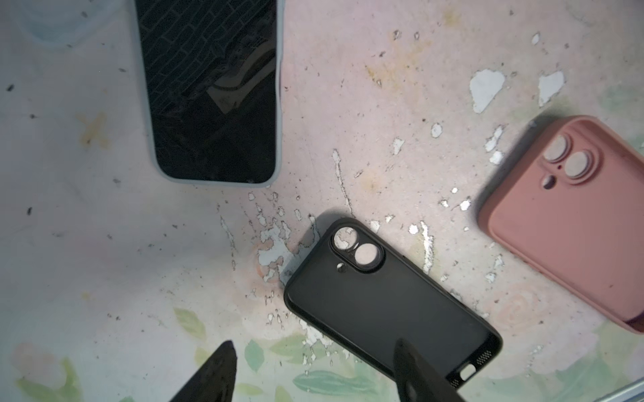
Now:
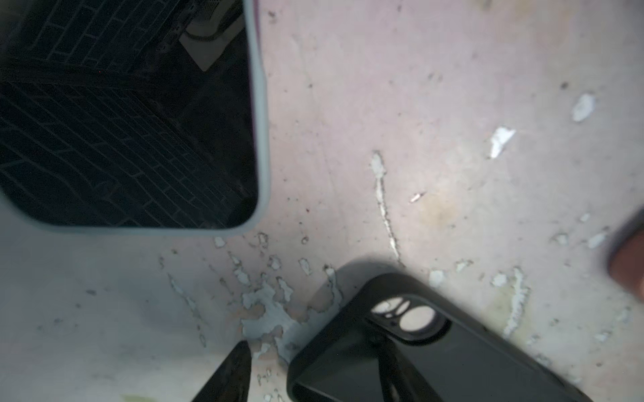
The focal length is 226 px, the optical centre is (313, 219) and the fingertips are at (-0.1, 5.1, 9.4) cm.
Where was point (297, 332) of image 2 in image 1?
[292, 261]
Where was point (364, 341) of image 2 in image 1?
[331, 264]
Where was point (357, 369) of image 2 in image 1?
[326, 283]
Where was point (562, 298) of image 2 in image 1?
[456, 245]
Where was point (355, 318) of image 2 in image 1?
[324, 244]
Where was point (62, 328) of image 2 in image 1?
[152, 251]
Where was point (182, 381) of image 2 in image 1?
[215, 298]
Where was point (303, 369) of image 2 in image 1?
[293, 278]
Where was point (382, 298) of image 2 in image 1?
[339, 227]
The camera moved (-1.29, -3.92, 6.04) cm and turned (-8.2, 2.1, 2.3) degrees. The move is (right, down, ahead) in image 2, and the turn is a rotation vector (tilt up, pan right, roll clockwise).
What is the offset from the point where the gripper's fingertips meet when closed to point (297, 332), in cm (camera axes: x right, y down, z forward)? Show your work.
In image 1: (292, 261)
Lens distortion: small
Corrected for the turn = (292, 261) rotated by (8.2, -2.1, -2.3) degrees = (285, 229)
Shift in y = 229 − 332 = -103 px
Pixels from centre = 229 − 219 = 10 px
Depth = (focal length × move down − pixels from centre × move ahead) / shift = (226 × (-3.92) − 10 × 6.04) / (-103) = (-885.92 − 60.4) / (-103) = -946.32 / (-103) = 9.2 cm
Right of the camera ≈ -0.6 cm
Down from the camera ≈ 4.3 cm
Offset = (right, down, depth) − fingertips = (-0.6, 4.3, 9.2) − (-0.1, 5.1, 9.4) = (-0.5, -0.8, -0.2) cm
Between the fingers? yes
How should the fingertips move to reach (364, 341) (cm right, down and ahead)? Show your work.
In image 1: (331, 264)
Lens distortion: small
Corrected for the turn = (331, 264) rotated by (8.2, -2.1, -2.3) degrees = (324, 230)
Shift in y = 230 − 341 = -111 px
Pixels from centre = 230 − 219 = 11 px
Depth = (focal length × move down − pixels from centre × move ahead) / shift = (226 × (-3.92) − 11 × 6.04) / (-111) = (-885.92 − 66.44) / (-111) = -952.36 / (-111) = 8.6 cm
Right of the camera ≈ 1.9 cm
Down from the camera ≈ 4.3 cm
Offset = (right, down, depth) − fingertips = (1.9, 4.3, 8.6) − (-0.1, 5.1, 9.4) = (2.0, -0.8, -0.8) cm
Between the fingers? maybe
